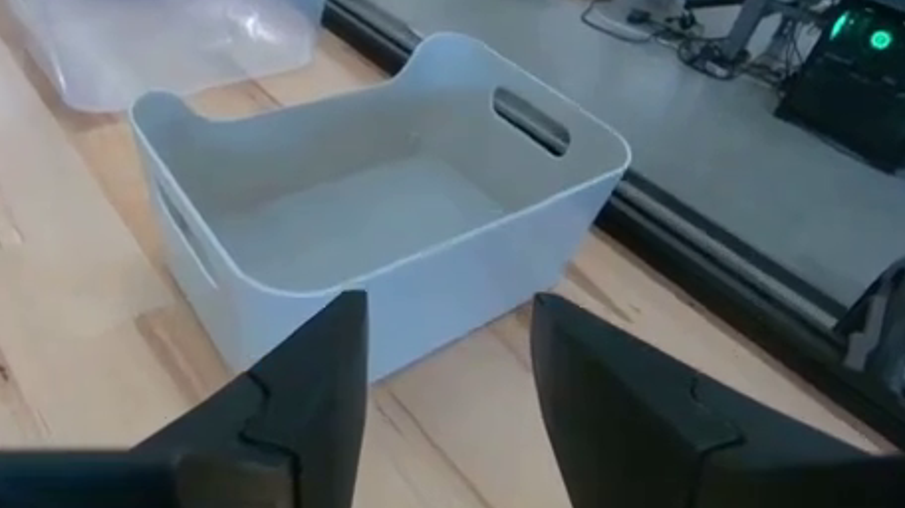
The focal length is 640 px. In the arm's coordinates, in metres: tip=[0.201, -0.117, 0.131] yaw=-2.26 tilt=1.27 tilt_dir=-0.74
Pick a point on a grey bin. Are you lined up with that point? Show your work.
Grey bin: at (389, 225)
Spot straight below the gripper: below the image
Error right in the image ≈ 0.011 m
Error up in the image ≈ 0.198 m
Image right, in the arm's axes = (cos(yaw), sin(yaw)) = (cos(-2.26), sin(-2.26)) = (-0.636, -0.772)
Image up, in the arm's axes = (-sin(yaw), cos(yaw)) = (0.772, -0.636)
Move = error right · image right + error up · image up = 0.011 · (-0.636, -0.772) + 0.198 · (0.772, -0.636) = (0.146, -0.134) m
Goal = tip + move = (0.201, -0.117) + (0.146, -0.134) = (0.347, -0.251) m
Length of the move = √(0.146² + (-0.134)²) = 0.198 m
Lined up (within 0.02 m)? 0.198 ≥ 0.02, so no
